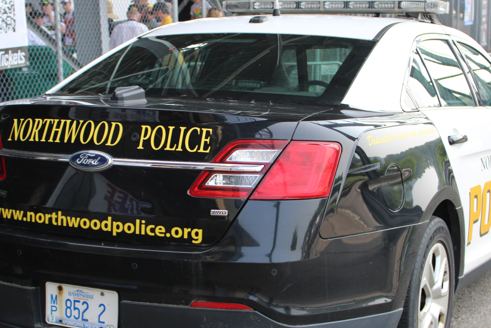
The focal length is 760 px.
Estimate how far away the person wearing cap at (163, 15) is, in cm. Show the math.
Edges: (157, 2), (165, 25)
Real size ≈ 31.8 cm
Size in the image = √((165 − 157)² + (25 − 2)²) = 24 px
Distance from the camera = focal length × real size / size in the image = 760 × 31.8 / 24 = 1007.0 cm
